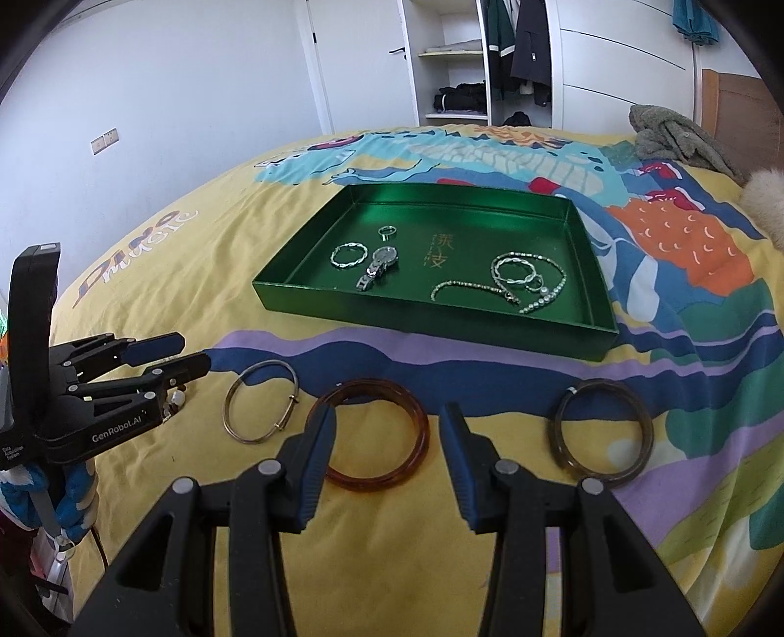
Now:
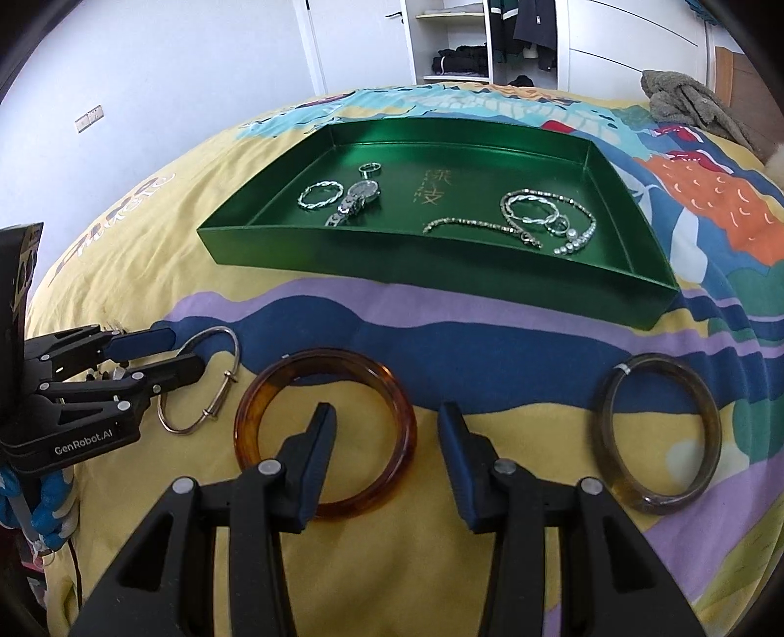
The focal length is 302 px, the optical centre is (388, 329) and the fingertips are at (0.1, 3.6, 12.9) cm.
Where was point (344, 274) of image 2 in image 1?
[374, 325]
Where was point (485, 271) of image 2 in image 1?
[475, 326]
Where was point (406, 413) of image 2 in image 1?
[423, 420]
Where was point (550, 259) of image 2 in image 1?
[523, 318]
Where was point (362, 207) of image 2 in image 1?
[385, 269]
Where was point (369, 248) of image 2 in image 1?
[392, 307]
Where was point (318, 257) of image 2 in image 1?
[353, 312]
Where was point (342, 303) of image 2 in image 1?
[375, 347]
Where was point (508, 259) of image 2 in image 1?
[493, 317]
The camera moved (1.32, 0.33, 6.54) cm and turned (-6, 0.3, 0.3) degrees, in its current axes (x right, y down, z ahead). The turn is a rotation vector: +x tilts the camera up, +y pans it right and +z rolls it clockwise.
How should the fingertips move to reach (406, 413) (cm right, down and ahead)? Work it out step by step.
Same point in image 1: (423, 420)
Lens distortion: too large to triangulate
Depth: about 11.0 cm
Right of the camera = (x - centre x) * depth / focal length = (406 - 388) * 11.0 / 302 = 0.7 cm
Down from the camera = (y - centre y) * depth / focal length = (413 - 329) * 11.0 / 302 = 3.1 cm
From the fingertips = (right, down, depth) - fingertips = (0.7, 3.1, 11.0) - (0.1, 3.6, 12.9) = (0.6, -0.5, -1.9) cm
Would closing now pinch that exact spot? yes
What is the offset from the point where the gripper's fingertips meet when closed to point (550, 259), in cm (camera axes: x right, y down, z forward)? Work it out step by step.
Same point in image 1: (523, 318)
Lens distortion: too large to triangulate
Depth: about 11.5 cm
Right of the camera: about 7.0 cm
Down from the camera: about -3.1 cm
From the fingertips = (right, down, depth) - fingertips = (7.0, -3.1, 11.5) - (0.1, 3.6, 12.9) = (6.9, -6.7, -1.4) cm
Would closing now pinch that exact spot? no
